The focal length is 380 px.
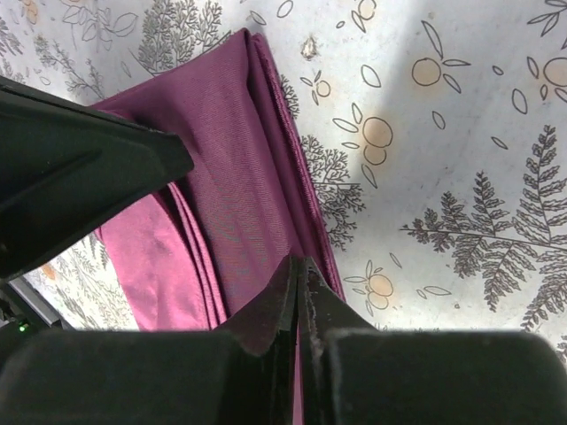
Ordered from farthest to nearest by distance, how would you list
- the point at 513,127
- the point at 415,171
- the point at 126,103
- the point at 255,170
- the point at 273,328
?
the point at 126,103, the point at 255,170, the point at 415,171, the point at 513,127, the point at 273,328

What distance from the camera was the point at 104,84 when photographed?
208 millimetres

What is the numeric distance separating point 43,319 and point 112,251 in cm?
28.2

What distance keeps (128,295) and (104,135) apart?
145 millimetres

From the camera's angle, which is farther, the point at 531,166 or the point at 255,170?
the point at 255,170

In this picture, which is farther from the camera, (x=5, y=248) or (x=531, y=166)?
(x=5, y=248)

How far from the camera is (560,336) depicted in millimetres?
115

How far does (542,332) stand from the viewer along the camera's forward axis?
0.386 ft

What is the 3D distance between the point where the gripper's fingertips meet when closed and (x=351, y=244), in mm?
22

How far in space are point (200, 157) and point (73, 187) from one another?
5.2 centimetres

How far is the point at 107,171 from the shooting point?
5.74 inches

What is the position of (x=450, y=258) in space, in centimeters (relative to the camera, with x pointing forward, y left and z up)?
(12.7, -5.7, -1.6)

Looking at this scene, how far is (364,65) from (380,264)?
7.2cm

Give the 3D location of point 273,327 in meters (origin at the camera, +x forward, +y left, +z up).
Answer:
(0.080, 0.002, -0.024)

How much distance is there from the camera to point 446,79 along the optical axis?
0.355 ft

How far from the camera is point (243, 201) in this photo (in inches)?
6.55

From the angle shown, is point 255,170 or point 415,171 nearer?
point 415,171

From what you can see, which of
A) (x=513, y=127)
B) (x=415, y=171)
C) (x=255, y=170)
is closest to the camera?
(x=513, y=127)

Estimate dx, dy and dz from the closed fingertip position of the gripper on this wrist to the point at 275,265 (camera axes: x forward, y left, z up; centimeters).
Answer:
(1.9, 0.9, -0.3)

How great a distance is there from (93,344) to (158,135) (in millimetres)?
131

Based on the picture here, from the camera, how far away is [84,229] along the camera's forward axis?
0.480 ft

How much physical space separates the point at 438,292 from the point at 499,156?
0.175 feet

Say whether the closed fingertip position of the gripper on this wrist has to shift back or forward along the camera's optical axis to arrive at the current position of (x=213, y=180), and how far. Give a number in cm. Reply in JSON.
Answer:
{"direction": "forward", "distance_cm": 2.4}

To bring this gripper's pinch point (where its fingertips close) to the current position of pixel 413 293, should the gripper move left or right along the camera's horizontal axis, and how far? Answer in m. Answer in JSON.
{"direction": "right", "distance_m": 0.043}

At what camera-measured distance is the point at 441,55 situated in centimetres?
10.7

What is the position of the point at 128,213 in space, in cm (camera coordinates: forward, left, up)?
(21.9, 8.7, -0.1)

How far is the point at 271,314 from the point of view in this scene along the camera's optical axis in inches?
3.43
